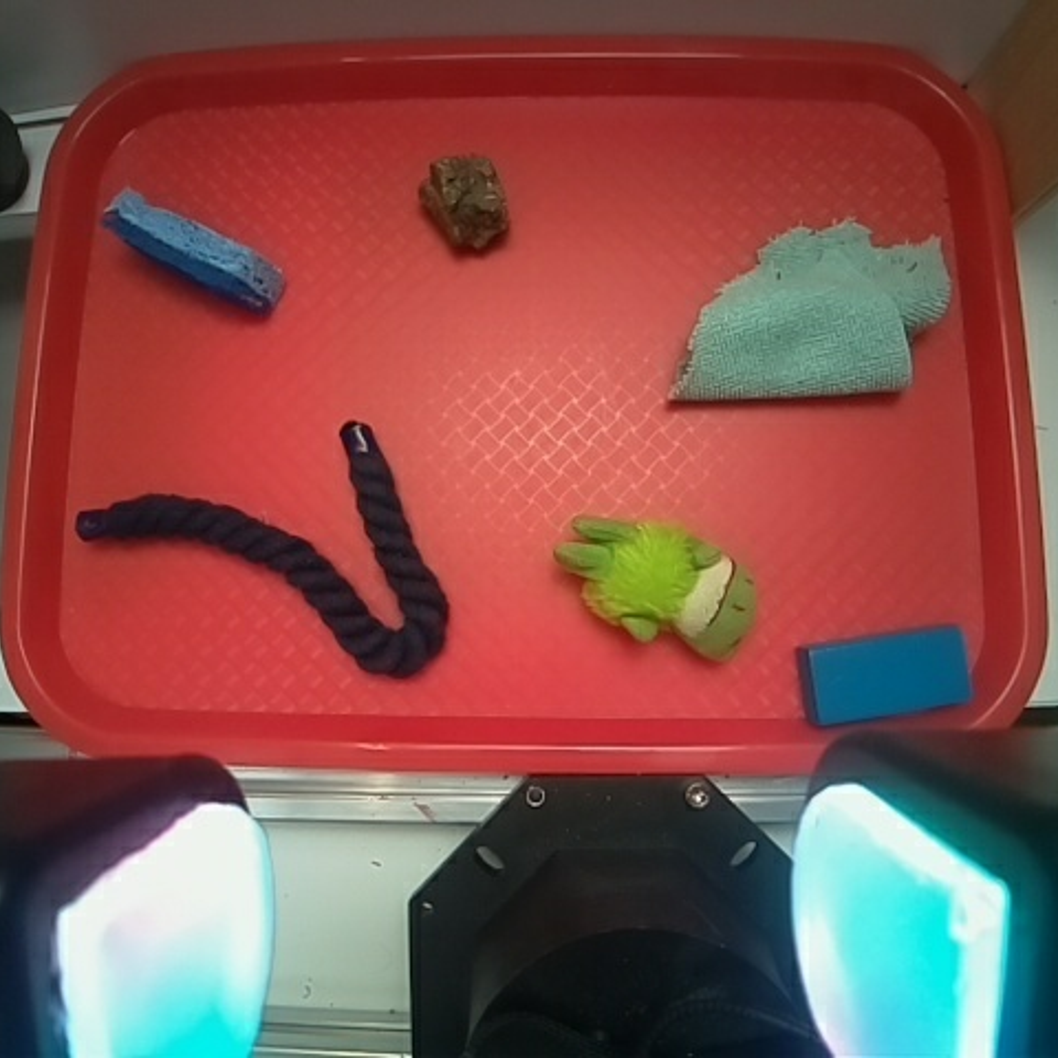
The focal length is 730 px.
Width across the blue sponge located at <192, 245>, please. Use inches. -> My estimate is 0.9 in.
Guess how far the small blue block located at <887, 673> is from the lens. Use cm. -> It's roughly 28.7 cm from the lens.
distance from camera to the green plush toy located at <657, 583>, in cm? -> Its depth is about 29.0 cm.
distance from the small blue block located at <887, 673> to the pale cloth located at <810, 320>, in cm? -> Somewhere around 14.7 cm.
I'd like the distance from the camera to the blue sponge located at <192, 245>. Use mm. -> It's about 302 mm away.
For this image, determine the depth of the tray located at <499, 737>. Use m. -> The depth is 0.293 m.
